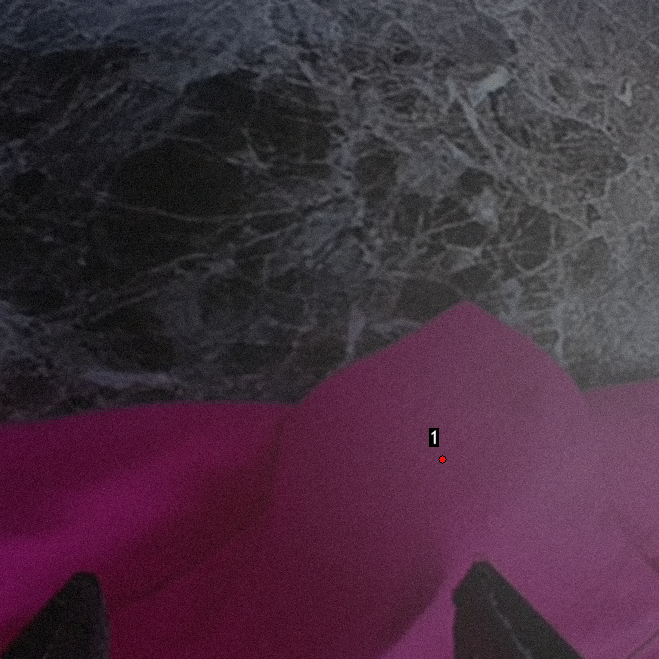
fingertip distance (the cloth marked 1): 4 cm
